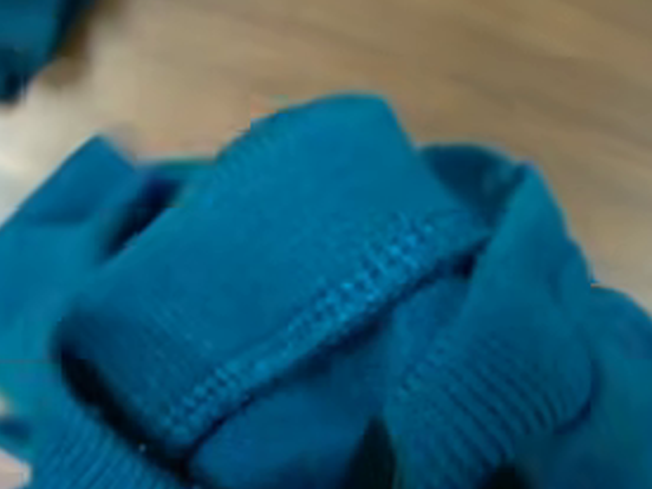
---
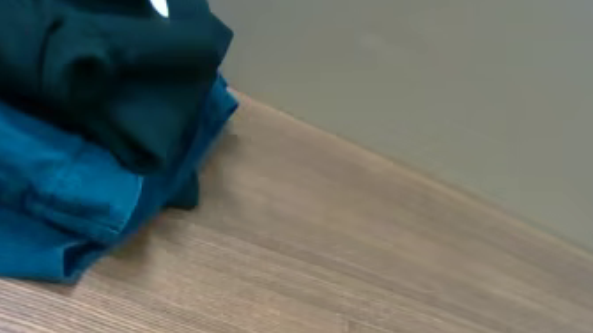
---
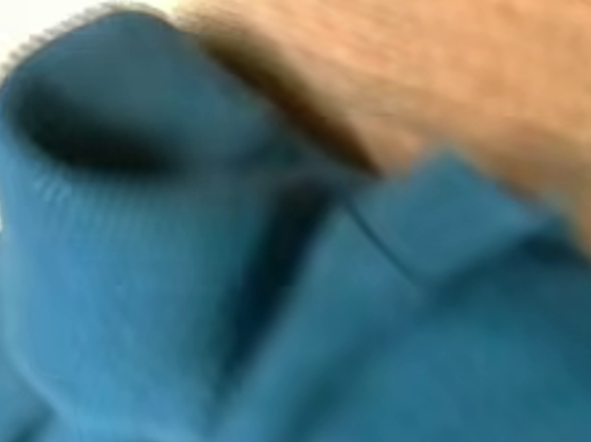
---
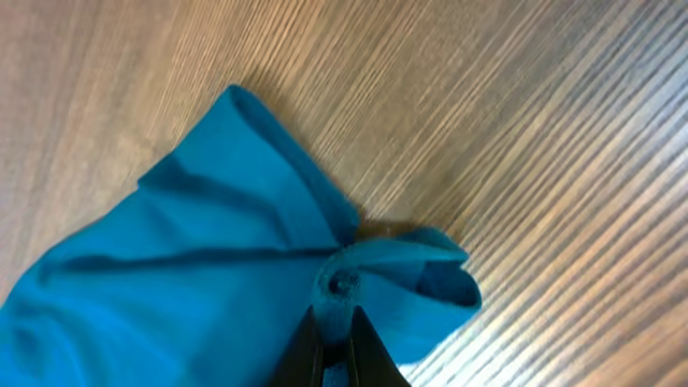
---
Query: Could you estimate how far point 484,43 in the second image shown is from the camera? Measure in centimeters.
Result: 55.9 cm
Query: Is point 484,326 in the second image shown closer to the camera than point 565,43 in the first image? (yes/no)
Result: yes
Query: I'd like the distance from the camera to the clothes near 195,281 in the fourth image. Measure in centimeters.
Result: 24.3 cm
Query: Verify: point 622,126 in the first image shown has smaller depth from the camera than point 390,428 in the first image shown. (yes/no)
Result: no
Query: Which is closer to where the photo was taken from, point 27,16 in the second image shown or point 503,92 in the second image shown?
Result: point 27,16 in the second image shown
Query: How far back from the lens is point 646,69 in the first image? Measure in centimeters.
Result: 55.6 cm
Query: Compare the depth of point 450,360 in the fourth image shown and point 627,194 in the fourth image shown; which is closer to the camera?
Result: point 627,194 in the fourth image shown
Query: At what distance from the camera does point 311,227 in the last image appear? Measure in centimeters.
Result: 21.2 cm
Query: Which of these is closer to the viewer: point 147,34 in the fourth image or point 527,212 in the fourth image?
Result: point 527,212 in the fourth image
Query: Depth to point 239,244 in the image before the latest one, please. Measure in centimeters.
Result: 16.1 cm
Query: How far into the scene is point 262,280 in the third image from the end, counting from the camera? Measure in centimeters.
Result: 38.2 cm
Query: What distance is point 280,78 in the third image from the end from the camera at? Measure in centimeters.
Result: 61.1 cm
